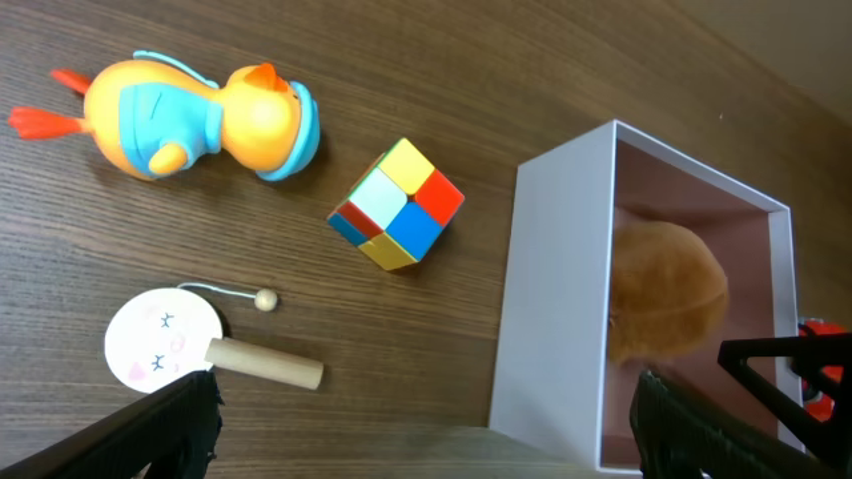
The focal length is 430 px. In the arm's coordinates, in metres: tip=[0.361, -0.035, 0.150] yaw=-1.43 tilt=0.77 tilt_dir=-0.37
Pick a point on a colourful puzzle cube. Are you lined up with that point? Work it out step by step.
Colourful puzzle cube: at (397, 210)
Going straight down, the gripper lands at: (301, 353)
Offset right in the image: about 0.039 m
Offset up in the image: about 0.074 m
Image right, in the arm's axes = (cos(yaw), sin(yaw)) = (cos(-1.43), sin(-1.43)) = (0.140, -0.990)
Image up, in the arm's axes = (-sin(yaw), cos(yaw)) = (0.990, 0.140)
Move = offset right * image right + offset up * image up = 0.039 * (0.140, -0.990) + 0.074 * (0.990, 0.140) = (0.079, -0.028) m
Target = tip + move = (0.361, -0.035) + (0.079, -0.028) = (0.440, -0.063) m
Length of the move = sqrt(0.079^2 + (-0.028)^2) = 0.084 m
Lined up (within 0.02 m)? 0.084 >= 0.02, so no
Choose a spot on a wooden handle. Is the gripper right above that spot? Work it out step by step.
Wooden handle: at (258, 361)
Going straight down, the gripper lands at: (301, 353)
Offset right in the image: about -0.022 m
Offset up in the image: about -0.004 m
Image right, in the arm's axes = (cos(yaw), sin(yaw)) = (cos(-1.43), sin(-1.43)) = (0.140, -0.990)
Image up, in the arm's axes = (-sin(yaw), cos(yaw)) = (0.990, 0.140)
Move = offset right * image right + offset up * image up = -0.022 * (0.140, -0.990) + (-0.004) * (0.990, 0.140) = (-0.007, 0.021) m
Target = tip + move = (0.361, -0.035) + (-0.007, 0.021) = (0.354, -0.014) m
Length of the move = sqrt((-0.007)^2 + 0.021^2) = 0.022 m
Lined up (within 0.02 m)? 0.022 >= 0.02, so no
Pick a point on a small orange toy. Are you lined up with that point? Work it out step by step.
Small orange toy: at (161, 119)
Going straight down, the gripper lands at: (301, 353)
Offset right in the image: about -0.073 m
Offset up in the image: about 0.101 m
Image right, in the arm's axes = (cos(yaw), sin(yaw)) = (cos(-1.43), sin(-1.43)) = (0.140, -0.990)
Image up, in the arm's axes = (-sin(yaw), cos(yaw)) = (0.990, 0.140)
Move = offset right * image right + offset up * image up = -0.073 * (0.140, -0.990) + 0.101 * (0.990, 0.140) = (0.090, 0.086) m
Target = tip + move = (0.361, -0.035) + (0.090, 0.086) = (0.451, 0.051) m
Length of the move = sqrt(0.090^2 + 0.086^2) = 0.124 m
Lined up (within 0.02 m)? 0.124 >= 0.02, so no
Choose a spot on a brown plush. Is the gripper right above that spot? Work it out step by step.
Brown plush: at (670, 281)
Going straight down, the gripper lands at: (301, 353)
Offset right in the image: about 0.230 m
Offset up in the image: about 0.045 m
Image right, in the arm's axes = (cos(yaw), sin(yaw)) = (cos(-1.43), sin(-1.43)) = (0.140, -0.990)
Image up, in the arm's axes = (-sin(yaw), cos(yaw)) = (0.990, 0.140)
Move = offset right * image right + offset up * image up = 0.230 * (0.140, -0.990) + 0.045 * (0.990, 0.140) = (0.077, -0.221) m
Target = tip + move = (0.361, -0.035) + (0.077, -0.221) = (0.438, -0.256) m
Length of the move = sqrt(0.077^2 + (-0.221)^2) = 0.234 m
Lined up (within 0.02 m)? 0.234 >= 0.02, so no
